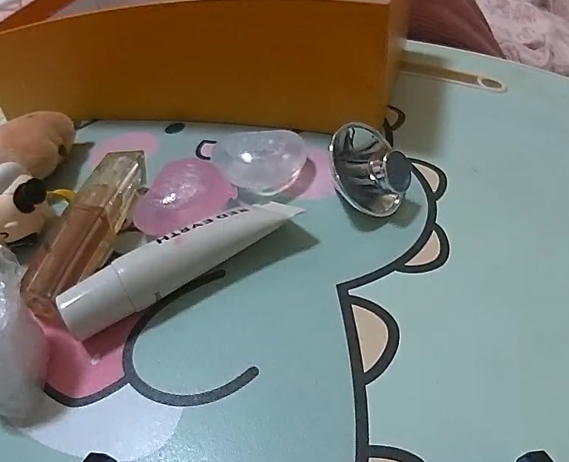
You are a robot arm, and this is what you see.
**Question:** The spot at [267, 142] — depth, in inches? Use a full sentence.
**Answer:** From the viewpoint of this photo, the spot at [267, 142] is 7.2 inches away.

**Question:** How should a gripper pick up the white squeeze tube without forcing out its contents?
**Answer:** Grip it gently by its hard cap rather than squeezing the soft body.

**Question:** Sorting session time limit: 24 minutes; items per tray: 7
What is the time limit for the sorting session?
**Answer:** 24 minutes

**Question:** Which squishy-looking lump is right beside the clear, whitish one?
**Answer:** The pink one

**Question:** Distance of the white tube @ [177, 266] from the lens, in inches? Use a full sentence.
**Answer:** The white tube @ [177, 266] is at a depth of 5.4 inches.

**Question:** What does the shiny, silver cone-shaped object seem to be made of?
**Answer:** Shiny metal or metallic-coated plastic

